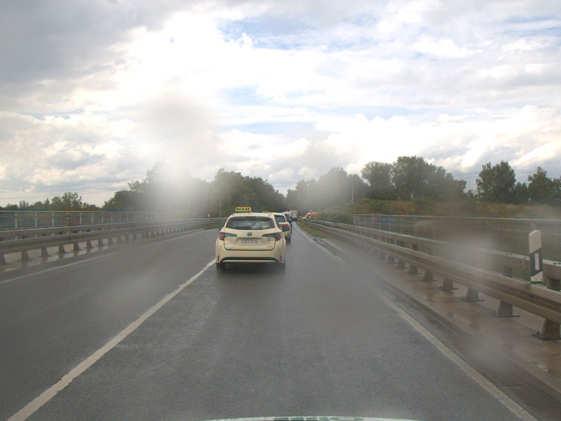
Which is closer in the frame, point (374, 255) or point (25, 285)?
point (25, 285)

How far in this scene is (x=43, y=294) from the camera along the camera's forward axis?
405 inches

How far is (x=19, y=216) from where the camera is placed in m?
22.4

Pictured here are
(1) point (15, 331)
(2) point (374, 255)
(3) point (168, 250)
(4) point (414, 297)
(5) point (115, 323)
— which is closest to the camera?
(1) point (15, 331)

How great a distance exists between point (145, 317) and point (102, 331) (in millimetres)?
919

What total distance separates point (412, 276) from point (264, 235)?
3543 mm

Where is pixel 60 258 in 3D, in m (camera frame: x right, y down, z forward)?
(-6.41, 1.33, 16.56)

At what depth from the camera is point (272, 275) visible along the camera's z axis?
1333 cm

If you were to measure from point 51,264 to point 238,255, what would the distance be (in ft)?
18.4

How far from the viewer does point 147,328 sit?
722cm

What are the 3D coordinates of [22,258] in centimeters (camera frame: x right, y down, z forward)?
(-718, 127, 1587)

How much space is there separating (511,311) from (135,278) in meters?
8.20

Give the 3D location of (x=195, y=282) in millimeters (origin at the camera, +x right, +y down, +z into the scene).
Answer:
(-1823, 1475, 12239)

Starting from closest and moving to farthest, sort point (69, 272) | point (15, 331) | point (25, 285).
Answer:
point (15, 331), point (25, 285), point (69, 272)

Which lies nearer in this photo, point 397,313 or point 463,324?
point 463,324

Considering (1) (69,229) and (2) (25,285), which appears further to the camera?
(1) (69,229)

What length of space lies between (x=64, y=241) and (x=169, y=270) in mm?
5106

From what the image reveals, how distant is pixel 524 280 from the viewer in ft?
24.1

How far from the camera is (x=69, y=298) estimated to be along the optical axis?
988cm

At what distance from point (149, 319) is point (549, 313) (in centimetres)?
510

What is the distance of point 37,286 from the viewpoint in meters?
11.0

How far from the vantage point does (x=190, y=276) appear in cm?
1311

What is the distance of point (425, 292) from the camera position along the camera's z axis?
9.95 m
